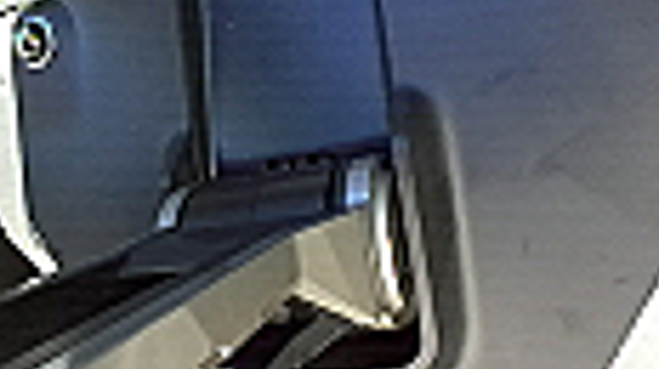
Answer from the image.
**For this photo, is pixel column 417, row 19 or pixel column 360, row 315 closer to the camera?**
pixel column 360, row 315

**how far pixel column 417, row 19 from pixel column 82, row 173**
382 millimetres

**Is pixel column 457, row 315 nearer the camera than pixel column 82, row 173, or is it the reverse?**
pixel column 457, row 315

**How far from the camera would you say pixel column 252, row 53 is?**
498 millimetres

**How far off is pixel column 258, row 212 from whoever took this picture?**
357 millimetres

